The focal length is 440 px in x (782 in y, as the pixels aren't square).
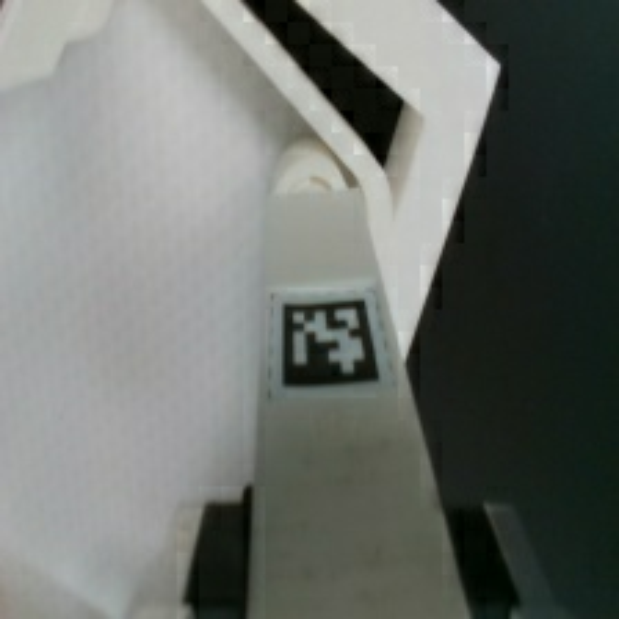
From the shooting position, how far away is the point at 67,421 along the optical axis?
0.196 m

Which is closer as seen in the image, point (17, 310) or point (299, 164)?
point (299, 164)

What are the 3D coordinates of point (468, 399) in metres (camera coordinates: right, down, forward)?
(0.075, 0.026, 0.214)

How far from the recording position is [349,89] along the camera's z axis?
0.586 ft

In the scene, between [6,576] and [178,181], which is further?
[6,576]

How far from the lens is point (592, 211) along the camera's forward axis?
0.199m

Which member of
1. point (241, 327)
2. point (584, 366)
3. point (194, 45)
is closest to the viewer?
point (194, 45)

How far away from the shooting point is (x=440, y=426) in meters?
0.216

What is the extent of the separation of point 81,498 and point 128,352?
49mm

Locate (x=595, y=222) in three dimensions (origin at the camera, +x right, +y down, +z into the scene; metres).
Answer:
(0.129, -0.021, 0.200)

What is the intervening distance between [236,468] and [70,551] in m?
0.083

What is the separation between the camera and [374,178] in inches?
6.10

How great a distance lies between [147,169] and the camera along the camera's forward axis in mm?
177

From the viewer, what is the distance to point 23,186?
174mm

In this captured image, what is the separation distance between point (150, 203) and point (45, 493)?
0.095 metres

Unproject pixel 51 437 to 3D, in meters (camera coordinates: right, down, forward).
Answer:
(-0.118, 0.034, 0.197)

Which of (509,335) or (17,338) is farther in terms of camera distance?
(509,335)

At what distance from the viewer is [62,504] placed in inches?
8.01

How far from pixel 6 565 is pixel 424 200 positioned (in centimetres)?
21.3

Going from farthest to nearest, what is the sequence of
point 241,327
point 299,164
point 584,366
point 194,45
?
point 584,366 → point 241,327 → point 194,45 → point 299,164

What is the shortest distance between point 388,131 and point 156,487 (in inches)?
5.49

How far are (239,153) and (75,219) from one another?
0.223ft

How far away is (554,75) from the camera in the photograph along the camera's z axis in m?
0.186
